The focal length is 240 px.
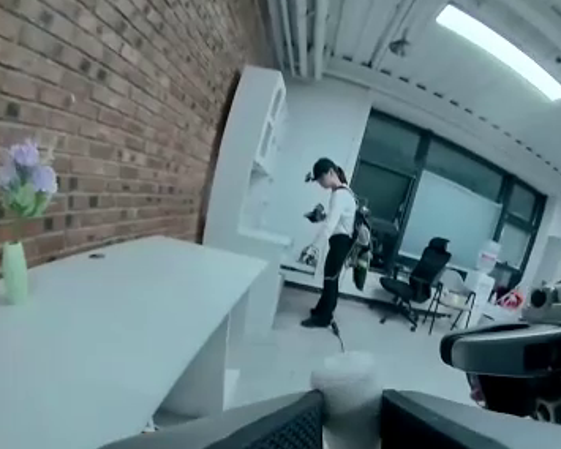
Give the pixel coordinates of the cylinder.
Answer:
(353, 432)

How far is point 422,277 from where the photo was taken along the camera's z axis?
8.384 ft

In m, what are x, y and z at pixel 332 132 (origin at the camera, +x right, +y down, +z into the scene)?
(0.637, -1.238, 3.106)

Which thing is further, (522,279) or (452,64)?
(522,279)

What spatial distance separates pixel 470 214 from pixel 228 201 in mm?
3678

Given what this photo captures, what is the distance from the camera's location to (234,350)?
4.219ft

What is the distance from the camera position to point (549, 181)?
8.280 ft

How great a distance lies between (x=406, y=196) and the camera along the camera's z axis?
3269 mm

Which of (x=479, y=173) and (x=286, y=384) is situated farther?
(x=479, y=173)

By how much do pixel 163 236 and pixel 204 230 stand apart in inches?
17.94

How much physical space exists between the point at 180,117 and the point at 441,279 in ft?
10.765

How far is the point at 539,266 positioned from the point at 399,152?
132.59 inches

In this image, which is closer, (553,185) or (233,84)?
(233,84)

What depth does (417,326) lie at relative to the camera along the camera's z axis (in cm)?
250.2

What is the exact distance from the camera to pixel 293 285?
10.769ft

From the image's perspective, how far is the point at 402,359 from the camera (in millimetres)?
1725

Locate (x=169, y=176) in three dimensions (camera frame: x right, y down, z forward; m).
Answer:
(-0.638, -0.286, 1.415)

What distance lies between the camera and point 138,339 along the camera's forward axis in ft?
1.465
